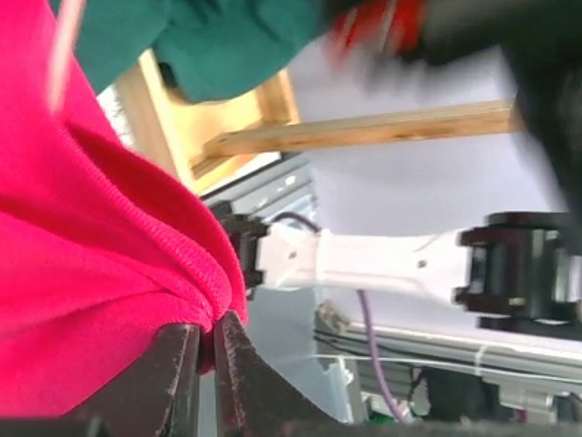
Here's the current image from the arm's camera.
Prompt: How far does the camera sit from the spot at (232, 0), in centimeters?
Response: 65.7

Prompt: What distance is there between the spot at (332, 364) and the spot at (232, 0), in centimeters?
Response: 58.8

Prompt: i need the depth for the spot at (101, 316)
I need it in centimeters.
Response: 14.1

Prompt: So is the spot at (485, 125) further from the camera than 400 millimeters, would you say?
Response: Yes.

